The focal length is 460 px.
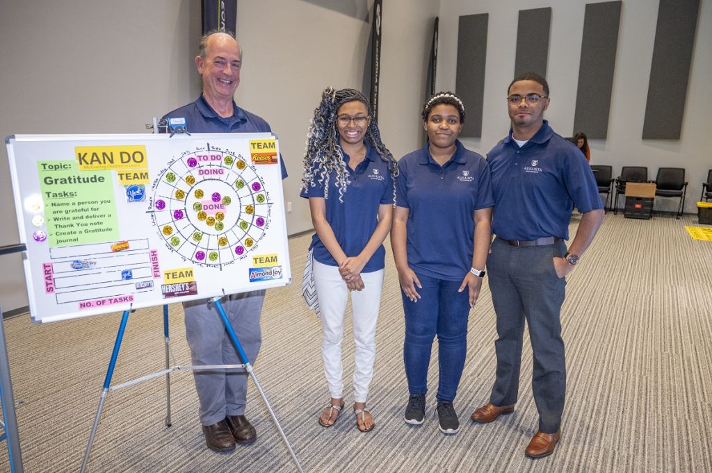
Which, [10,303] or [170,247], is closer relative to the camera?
[170,247]

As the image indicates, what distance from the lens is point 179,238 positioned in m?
1.62

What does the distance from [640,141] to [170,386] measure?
8.97 meters

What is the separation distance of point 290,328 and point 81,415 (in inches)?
56.1

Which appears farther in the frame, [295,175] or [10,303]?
[295,175]

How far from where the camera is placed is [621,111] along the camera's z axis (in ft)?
27.7

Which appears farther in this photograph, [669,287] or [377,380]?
[669,287]

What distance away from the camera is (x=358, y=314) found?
7.04 feet

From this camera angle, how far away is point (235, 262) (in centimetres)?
170

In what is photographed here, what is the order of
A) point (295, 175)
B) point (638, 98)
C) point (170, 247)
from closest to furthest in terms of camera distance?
1. point (170, 247)
2. point (295, 175)
3. point (638, 98)

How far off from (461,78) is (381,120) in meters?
2.78

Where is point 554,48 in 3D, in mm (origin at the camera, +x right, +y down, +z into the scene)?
(3802, -3596, 8797)

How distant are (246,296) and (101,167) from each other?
2.62 feet

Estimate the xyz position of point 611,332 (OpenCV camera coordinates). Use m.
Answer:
(1.89, 0.71, 3.40)

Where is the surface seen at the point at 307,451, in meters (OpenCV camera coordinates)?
(-0.22, 0.97, 2.07)

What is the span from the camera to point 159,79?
168 inches

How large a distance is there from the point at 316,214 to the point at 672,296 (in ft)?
12.4

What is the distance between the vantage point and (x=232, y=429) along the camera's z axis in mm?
2160

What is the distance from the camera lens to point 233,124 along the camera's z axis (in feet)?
6.42

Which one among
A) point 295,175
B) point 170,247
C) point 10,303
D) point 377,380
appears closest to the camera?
point 170,247

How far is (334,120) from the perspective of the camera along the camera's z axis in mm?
2051

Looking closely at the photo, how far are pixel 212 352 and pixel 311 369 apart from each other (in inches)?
37.4

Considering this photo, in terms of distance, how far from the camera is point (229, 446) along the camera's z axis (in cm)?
206
